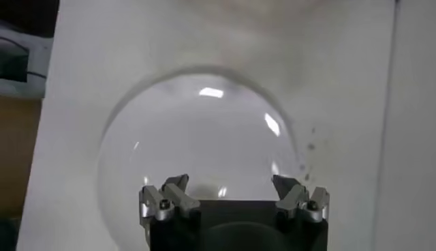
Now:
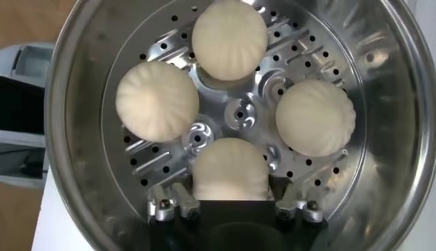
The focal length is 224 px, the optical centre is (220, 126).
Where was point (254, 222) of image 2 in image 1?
on the gripper
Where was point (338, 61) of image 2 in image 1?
out of view
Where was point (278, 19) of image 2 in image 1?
out of view
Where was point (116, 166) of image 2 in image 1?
out of view
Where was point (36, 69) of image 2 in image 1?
out of view
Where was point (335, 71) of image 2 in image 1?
out of view
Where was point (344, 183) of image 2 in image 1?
out of view
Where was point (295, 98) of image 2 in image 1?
out of view
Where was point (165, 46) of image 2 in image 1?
out of view
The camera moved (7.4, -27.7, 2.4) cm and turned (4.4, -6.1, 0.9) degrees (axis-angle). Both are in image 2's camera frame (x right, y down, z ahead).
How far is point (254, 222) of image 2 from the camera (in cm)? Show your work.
Match in image 1: it moves with the camera, so can't triangulate
Depth ≈ 14.2 cm
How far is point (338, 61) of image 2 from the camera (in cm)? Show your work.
Match in image 1: out of view, so can't triangulate
Depth ≈ 24.4 cm
